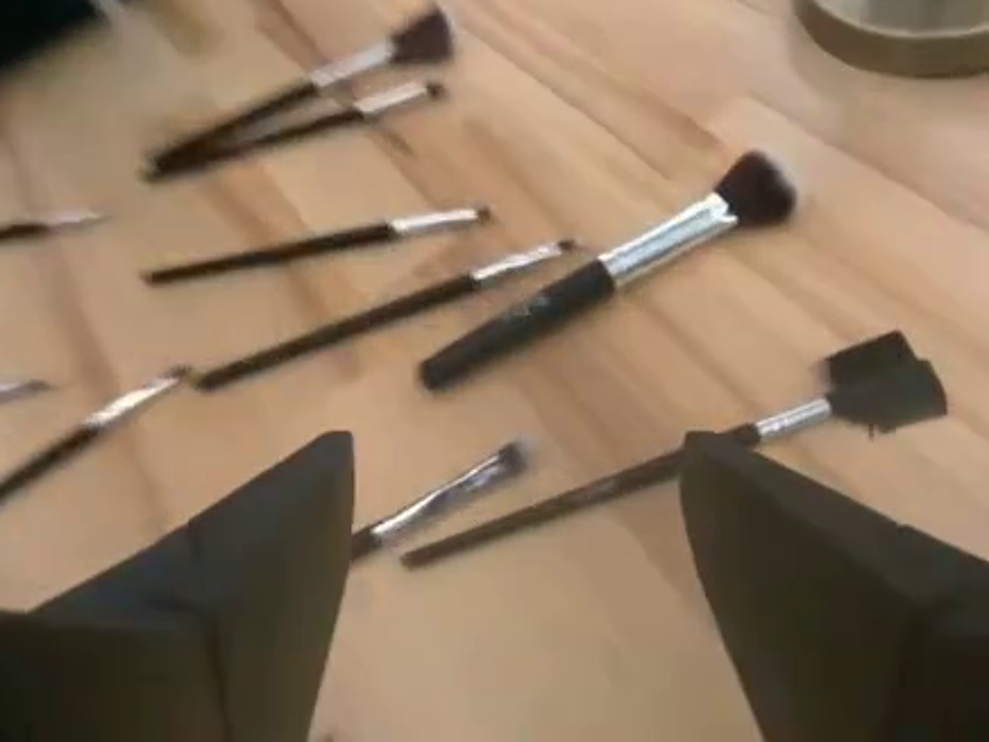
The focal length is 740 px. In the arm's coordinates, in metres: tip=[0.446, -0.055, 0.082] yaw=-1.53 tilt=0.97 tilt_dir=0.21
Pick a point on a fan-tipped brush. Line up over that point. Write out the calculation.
Fan-tipped brush: pixel (615, 486)
Where the gripper would land: (585, 619)
Gap right in the image ≈ 0.011 m
Gap up in the image ≈ 0.036 m
Image right, in the arm's axes = (cos(yaw), sin(yaw)) = (cos(-1.53), sin(-1.53)) = (0.041, -0.999)
Image up, in the arm's axes = (-sin(yaw), cos(yaw)) = (0.999, 0.041)
Move = gap right × image right + gap up × image up = 0.011 × (0.041, -0.999) + 0.036 × (0.999, 0.041) = (0.036, -0.010) m
Goal = tip + move = (0.446, -0.055) + (0.036, -0.010) = (0.482, -0.065) m
Length of the move = √(0.036² + (-0.010)²) = 0.037 m
Lined up before moving (within 0.02 m)? 0.037 ≥ 0.02, so no
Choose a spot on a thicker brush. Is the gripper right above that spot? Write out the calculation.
Thicker brush: pixel (565, 302)
Where the gripper would land: (585, 619)
Gap right in the image ≈ 0.003 m
Gap up in the image ≈ 0.097 m
Image right, in the arm's axes = (cos(yaw), sin(yaw)) = (cos(-1.53), sin(-1.53)) = (0.041, -0.999)
Image up, in the arm's axes = (-sin(yaw), cos(yaw)) = (0.999, 0.041)
Move = gap right × image right + gap up × image up = 0.003 × (0.041, -0.999) + 0.097 × (0.999, 0.041) = (0.097, 0.001) m
Goal = tip + move = (0.446, -0.055) + (0.097, 0.001) = (0.543, -0.054) m
Length of the move = √(0.097² + 0.001²) = 0.097 m
Lined up (within 0.02 m)? 0.097 ≥ 0.02, so no
